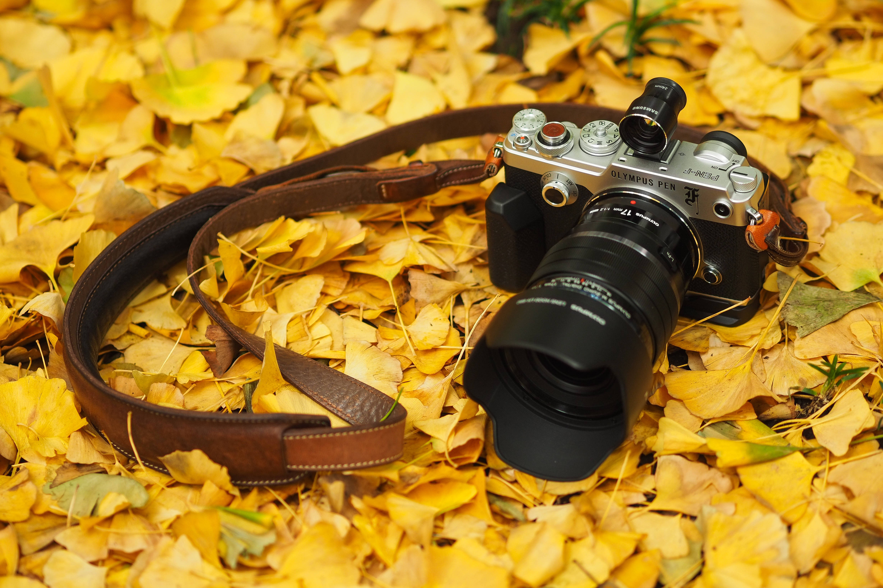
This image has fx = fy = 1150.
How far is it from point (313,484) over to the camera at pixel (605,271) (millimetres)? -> 154 millimeters
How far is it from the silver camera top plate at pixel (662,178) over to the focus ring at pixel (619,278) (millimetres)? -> 56 millimeters
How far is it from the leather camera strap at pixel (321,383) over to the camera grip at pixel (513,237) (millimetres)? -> 112 millimeters
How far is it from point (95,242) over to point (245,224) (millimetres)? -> 75 millimeters
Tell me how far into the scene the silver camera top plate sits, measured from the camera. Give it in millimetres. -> 497 millimeters
